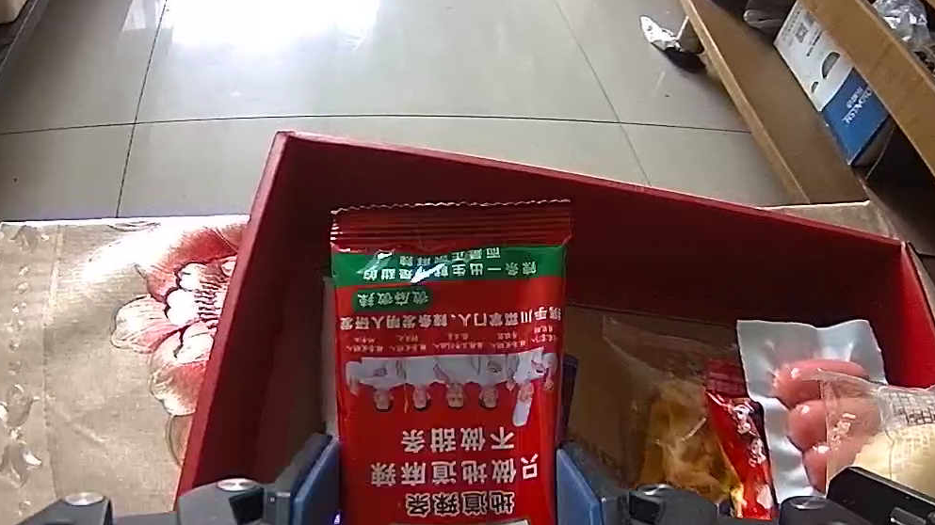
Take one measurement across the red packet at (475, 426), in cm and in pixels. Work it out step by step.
Physical size ≈ 4.7 cm
Edge pixels: (337, 429), (557, 425)
Size in pixels = √((557 - 337)² + (429 - 425)²) = 220 px
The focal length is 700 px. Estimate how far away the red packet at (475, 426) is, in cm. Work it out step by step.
Depth = focal length × physical size / size in pixels = 700 × 4.7 / 220 = 15.0 cm
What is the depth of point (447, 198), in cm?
26.4
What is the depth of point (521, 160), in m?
0.773
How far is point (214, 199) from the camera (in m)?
0.667
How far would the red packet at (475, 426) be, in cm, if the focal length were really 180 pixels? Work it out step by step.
Depth = focal length × physical size / size in pixels = 180 × 4.7 / 220 = 3.8 cm
